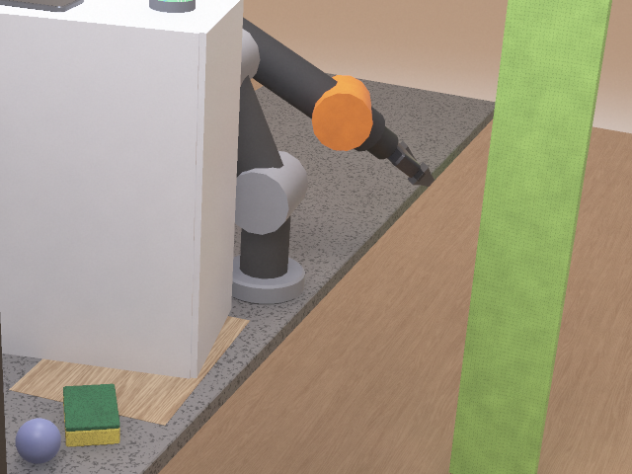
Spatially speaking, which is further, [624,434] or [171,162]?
[624,434]

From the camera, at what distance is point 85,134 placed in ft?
5.44

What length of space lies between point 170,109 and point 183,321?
12.26 inches

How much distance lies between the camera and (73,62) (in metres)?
1.62

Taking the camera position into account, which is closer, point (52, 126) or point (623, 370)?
point (52, 126)

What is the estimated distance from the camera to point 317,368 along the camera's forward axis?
3.66m

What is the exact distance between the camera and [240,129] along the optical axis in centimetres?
193.6

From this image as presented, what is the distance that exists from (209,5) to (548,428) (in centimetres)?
207.1

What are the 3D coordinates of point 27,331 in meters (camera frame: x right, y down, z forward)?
(-0.419, 0.137, 1.792)

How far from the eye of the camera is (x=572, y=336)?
12.987 feet

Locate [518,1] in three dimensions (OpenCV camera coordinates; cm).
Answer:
(44.4, -51.5, 270.2)

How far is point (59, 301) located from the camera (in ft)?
5.79

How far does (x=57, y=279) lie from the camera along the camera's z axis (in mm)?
1751

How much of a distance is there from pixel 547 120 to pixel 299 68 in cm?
87.9

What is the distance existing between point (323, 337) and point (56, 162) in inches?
88.03

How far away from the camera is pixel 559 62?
271.5cm

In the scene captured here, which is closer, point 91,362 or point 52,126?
point 52,126
